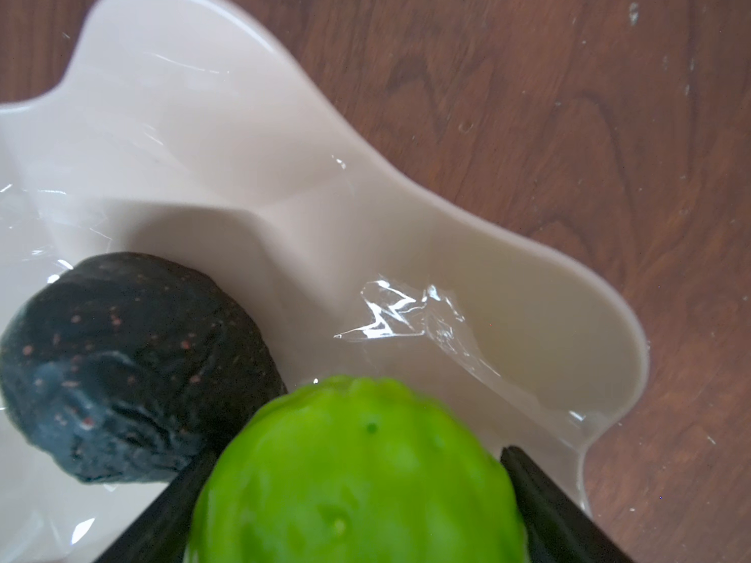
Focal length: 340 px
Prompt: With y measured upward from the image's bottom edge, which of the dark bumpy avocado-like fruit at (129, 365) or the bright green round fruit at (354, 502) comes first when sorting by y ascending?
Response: the bright green round fruit

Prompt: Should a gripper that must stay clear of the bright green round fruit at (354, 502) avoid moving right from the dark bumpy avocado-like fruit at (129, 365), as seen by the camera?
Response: yes

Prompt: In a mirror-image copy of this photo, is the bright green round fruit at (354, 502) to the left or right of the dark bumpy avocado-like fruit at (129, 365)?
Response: left

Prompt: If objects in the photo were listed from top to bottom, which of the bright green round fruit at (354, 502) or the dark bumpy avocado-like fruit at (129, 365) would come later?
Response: the bright green round fruit

